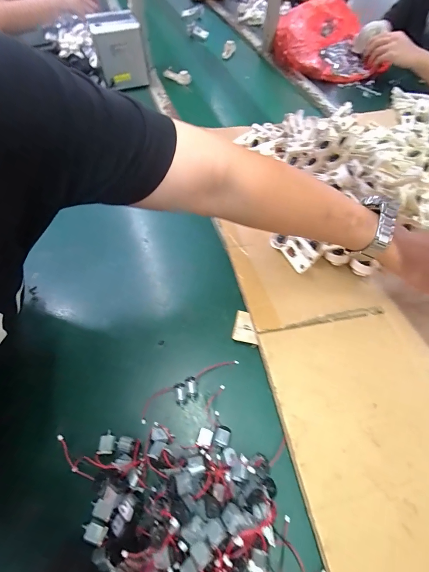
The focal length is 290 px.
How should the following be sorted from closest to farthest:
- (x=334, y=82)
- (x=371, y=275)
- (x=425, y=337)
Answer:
(x=425, y=337), (x=371, y=275), (x=334, y=82)

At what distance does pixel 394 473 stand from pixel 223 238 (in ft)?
1.310

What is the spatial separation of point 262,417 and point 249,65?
1107 mm

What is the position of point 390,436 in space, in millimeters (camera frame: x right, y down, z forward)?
(208, 179, 343)

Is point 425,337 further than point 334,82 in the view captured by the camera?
No

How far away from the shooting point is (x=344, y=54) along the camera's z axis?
983 mm

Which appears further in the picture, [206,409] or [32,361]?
[32,361]

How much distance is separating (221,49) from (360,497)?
1.328 meters

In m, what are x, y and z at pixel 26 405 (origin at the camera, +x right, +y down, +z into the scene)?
(-0.258, 0.165, 0.398)

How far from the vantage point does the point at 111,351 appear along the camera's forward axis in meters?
0.438

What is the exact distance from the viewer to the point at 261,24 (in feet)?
3.569

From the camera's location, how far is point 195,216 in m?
0.538

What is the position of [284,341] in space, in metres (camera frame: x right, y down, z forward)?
(0.097, 0.077, 0.401)

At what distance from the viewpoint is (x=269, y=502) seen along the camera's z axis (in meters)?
0.312

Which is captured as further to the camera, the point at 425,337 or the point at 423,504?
the point at 425,337

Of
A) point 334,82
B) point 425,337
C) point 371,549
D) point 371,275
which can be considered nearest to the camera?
point 371,549

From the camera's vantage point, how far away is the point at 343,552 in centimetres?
29.1

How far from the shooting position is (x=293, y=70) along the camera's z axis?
0.934 metres

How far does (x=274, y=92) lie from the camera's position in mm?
938

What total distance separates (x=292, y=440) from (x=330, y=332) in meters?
0.157

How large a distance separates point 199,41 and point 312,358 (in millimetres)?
1291

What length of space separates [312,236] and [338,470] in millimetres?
272

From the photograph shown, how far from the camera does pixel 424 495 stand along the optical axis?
1.038 ft
